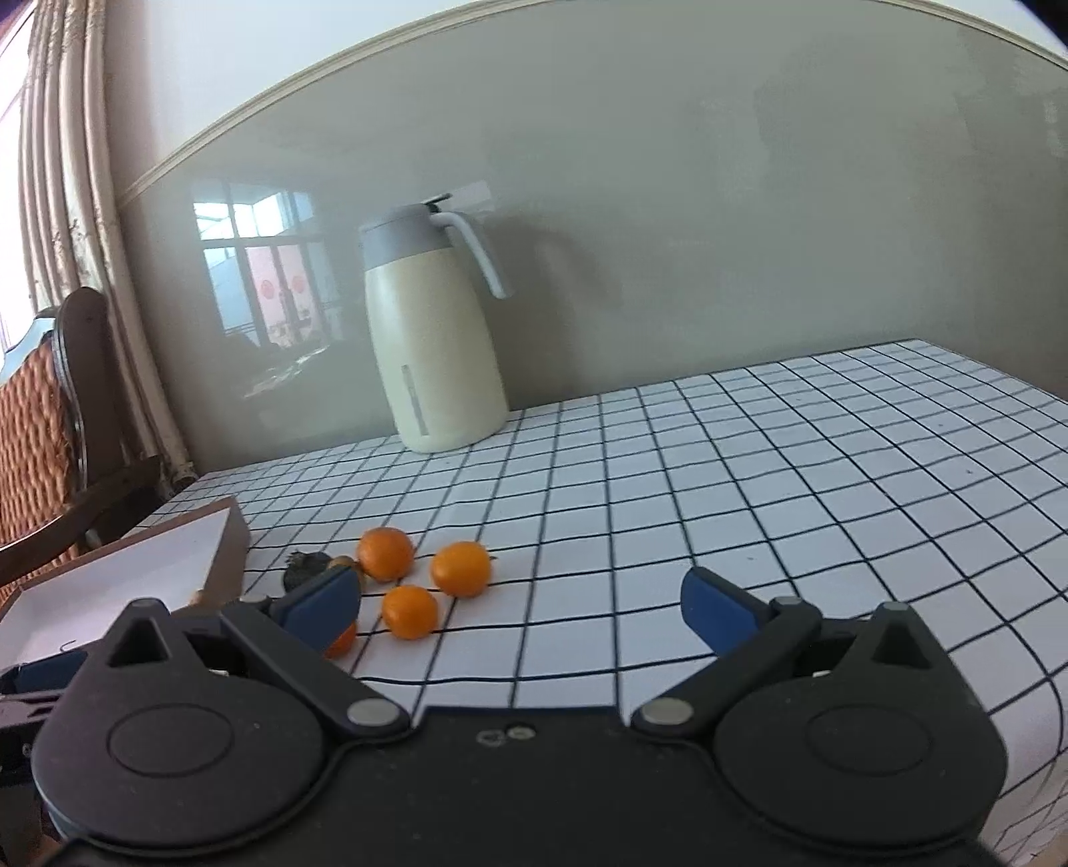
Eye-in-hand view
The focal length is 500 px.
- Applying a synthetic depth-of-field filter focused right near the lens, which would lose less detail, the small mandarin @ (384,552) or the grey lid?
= the small mandarin
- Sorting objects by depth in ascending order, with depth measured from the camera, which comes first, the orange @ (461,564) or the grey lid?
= the orange
